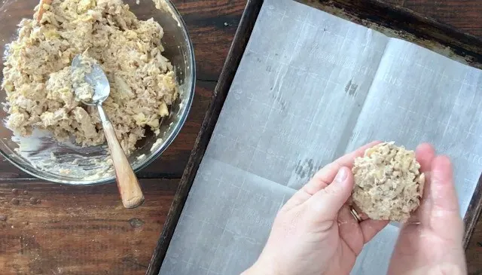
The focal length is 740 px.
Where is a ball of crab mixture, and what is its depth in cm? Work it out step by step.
Location: (387, 182)
Edges: (384, 142), (391, 220)
Size in pixels = √((391 − 384)² + (220 − 142)²) = 78 px
True size ≈ 7.7 cm
Distance = focal length × true size ÷ size in pixels = 740 × 7.7 ÷ 78 = 73.1 cm
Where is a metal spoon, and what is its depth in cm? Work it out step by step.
Location: (112, 142)
Edges: (79, 54), (135, 206)
Size in pixels = √((135 − 79)² + (206 − 54)²) = 162 px
True size ≈ 16.4 cm
Distance = focal length × true size ÷ size in pixels = 740 × 16.4 ÷ 162 = 74.9 cm
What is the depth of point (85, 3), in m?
0.778
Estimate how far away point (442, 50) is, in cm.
83.8
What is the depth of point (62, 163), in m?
0.812
